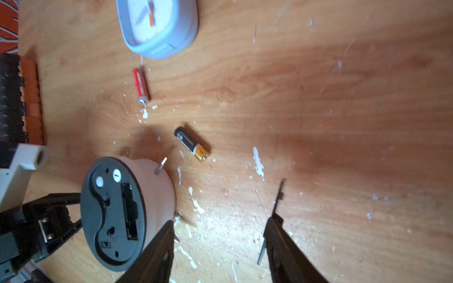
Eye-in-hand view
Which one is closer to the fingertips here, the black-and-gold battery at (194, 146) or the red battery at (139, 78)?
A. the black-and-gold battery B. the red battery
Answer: A
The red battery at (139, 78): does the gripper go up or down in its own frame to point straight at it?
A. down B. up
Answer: B
